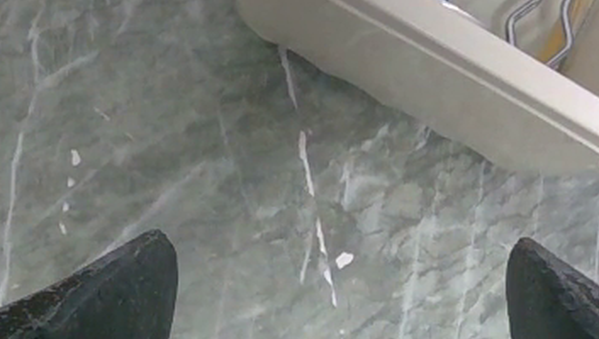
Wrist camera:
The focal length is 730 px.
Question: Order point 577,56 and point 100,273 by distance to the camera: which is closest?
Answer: point 100,273

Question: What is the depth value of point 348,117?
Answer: 35.7 cm

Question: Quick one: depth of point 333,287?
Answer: 34.6 cm

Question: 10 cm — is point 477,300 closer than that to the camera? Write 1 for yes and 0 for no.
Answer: 0

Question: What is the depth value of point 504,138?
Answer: 30.5 cm

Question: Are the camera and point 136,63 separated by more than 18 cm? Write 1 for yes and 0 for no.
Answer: 1

